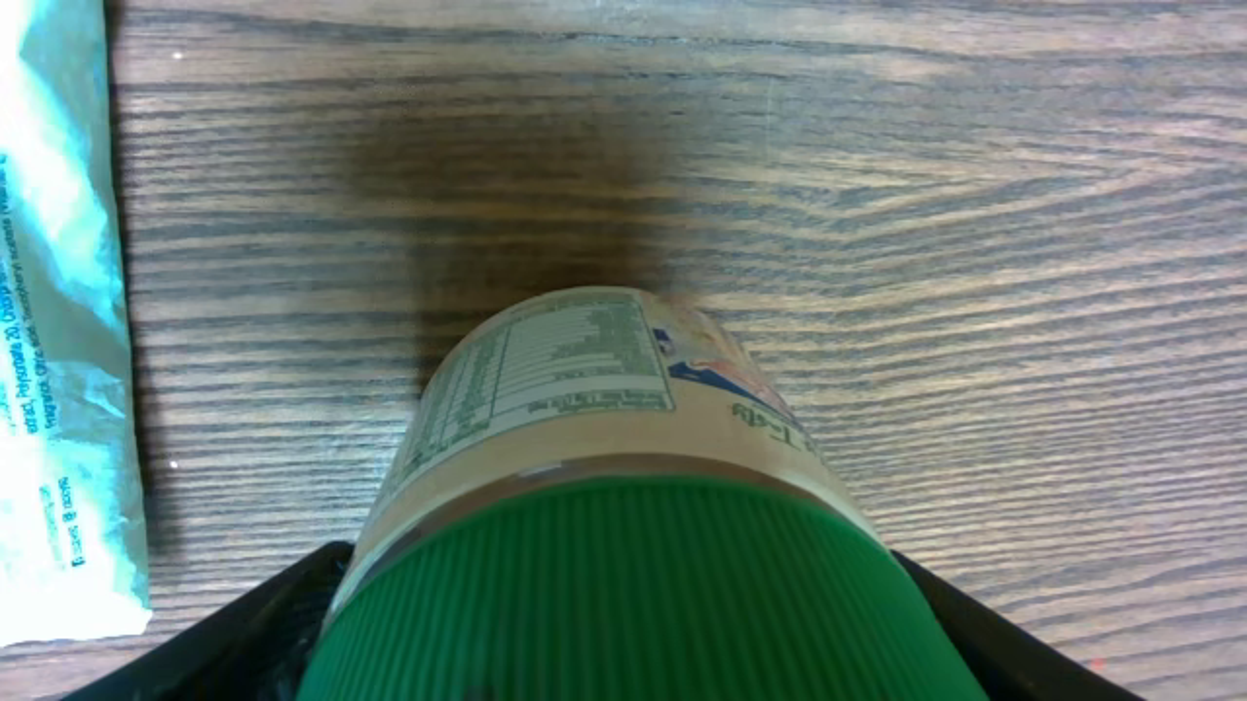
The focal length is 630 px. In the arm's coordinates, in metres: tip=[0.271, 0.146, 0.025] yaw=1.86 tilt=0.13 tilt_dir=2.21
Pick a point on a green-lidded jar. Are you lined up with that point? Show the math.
Green-lidded jar: pixel (599, 561)
Spot straight below the gripper: (597, 460)
Error right in the image ~ -0.004 m
Error up in the image ~ 0.031 m (measured parallel to the ground, though from here the point appears below the landing spot)
Image right, in the arm's axes = (cos(yaw), sin(yaw)) = (cos(1.86), sin(1.86)) = (-0.285, 0.958)
Image up, in the arm's axes = (-sin(yaw), cos(yaw)) = (-0.958, -0.285)
Move = error right * image right + error up * image up = -0.004 * (-0.285, 0.958) + 0.031 * (-0.958, -0.285) = (-0.029, -0.013) m
Target = tip + move = (0.271, 0.146) + (-0.029, -0.013) = (0.242, 0.133) m
Length of the move = sqrt((-0.029)**2 + (-0.013)**2) = 0.032 m
Lined up (within 0.02 m)? 0.032 >= 0.02, so no
